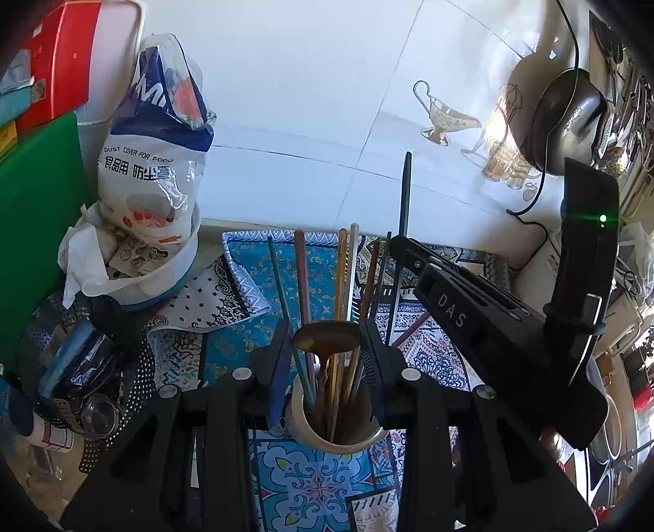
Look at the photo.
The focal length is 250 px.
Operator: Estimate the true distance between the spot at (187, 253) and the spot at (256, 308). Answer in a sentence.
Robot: Taking depth into account, the spot at (187, 253) and the spot at (256, 308) are 11.3 cm apart.
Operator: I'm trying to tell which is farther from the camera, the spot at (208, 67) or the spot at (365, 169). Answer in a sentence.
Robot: Of the spot at (208, 67) and the spot at (365, 169), the one farther from the camera is the spot at (365, 169).
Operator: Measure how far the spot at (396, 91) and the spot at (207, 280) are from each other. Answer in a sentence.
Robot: A straight line from the spot at (396, 91) to the spot at (207, 280) would be 37.2 cm long.
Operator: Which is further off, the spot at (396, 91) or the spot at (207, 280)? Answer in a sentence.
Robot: Of the two, the spot at (396, 91) and the spot at (207, 280), the farther is the spot at (207, 280).
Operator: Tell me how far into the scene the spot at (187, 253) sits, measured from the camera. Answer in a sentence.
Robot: The spot at (187, 253) appears at a camera distance of 26.9 cm.
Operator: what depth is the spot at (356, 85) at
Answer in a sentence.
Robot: Looking through the camera, the spot at (356, 85) is about 25.7 cm away.
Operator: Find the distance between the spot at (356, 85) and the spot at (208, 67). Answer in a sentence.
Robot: The vector from the spot at (356, 85) to the spot at (208, 67) has a length of 18.7 cm.
